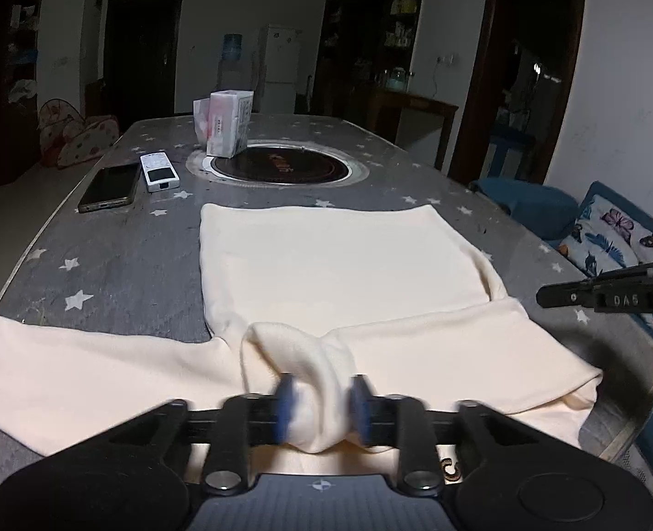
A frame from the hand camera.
### The butterfly cushion at (615,238) nearer to the lens than the grey star-patterned table at (137,261)?
Options: No | Yes
No

### Tell me the distance from the viewpoint to the cream shirt at (340,261).
Options: 304 mm | 156 mm
304 mm

### Judge whether the dark phone at (110,188) lies more than 160 mm away from the camera.
Options: Yes | No
Yes

### Is the camera more than 1300 mm away from the white tissue pack at (229,123)?
Options: Yes | No
No

### From where the camera stands, is the white remote at (159,172) or the round black hotplate at (280,162) closer?
Options: the white remote | the round black hotplate
the white remote

